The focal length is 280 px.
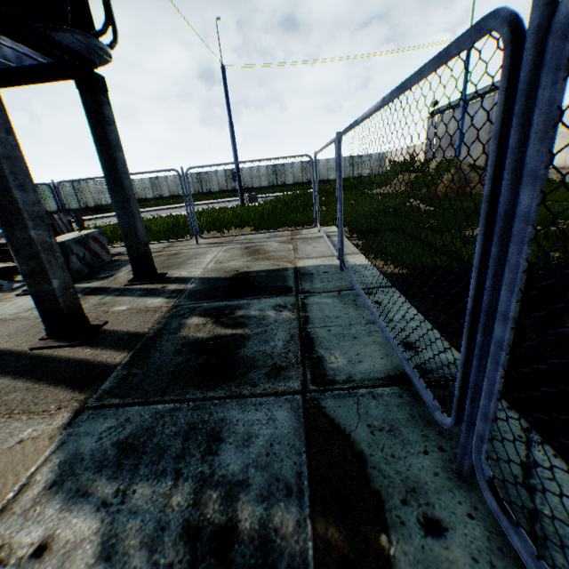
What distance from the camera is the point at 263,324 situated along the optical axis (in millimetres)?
3496

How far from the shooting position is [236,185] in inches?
1628

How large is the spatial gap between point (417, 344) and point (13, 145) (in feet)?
15.2

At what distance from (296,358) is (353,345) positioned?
607 mm

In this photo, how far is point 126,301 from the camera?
15.4 ft

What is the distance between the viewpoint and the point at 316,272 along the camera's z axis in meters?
5.14

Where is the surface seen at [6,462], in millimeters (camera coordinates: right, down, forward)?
(-1943, 1246, 1989)

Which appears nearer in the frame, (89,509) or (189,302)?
(89,509)

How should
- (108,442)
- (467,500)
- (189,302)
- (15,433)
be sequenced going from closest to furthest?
(467,500) < (108,442) < (15,433) < (189,302)

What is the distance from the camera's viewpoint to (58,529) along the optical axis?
1554mm

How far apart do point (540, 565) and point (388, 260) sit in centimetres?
507

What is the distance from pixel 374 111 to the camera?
2488mm

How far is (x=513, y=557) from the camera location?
4.14 feet

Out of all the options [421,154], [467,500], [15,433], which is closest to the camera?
[467,500]

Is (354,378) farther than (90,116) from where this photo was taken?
No

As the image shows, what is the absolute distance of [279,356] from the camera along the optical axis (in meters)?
2.84

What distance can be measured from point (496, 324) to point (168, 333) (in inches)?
131

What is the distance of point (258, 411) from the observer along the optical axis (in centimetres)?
221

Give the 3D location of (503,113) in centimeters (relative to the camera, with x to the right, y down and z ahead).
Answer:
(81, -63, 105)

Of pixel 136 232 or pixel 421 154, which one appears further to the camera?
pixel 421 154

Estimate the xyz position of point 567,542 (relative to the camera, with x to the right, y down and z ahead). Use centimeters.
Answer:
(129, 117, 129)

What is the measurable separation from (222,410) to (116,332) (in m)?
2.27

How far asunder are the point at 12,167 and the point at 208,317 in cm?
260
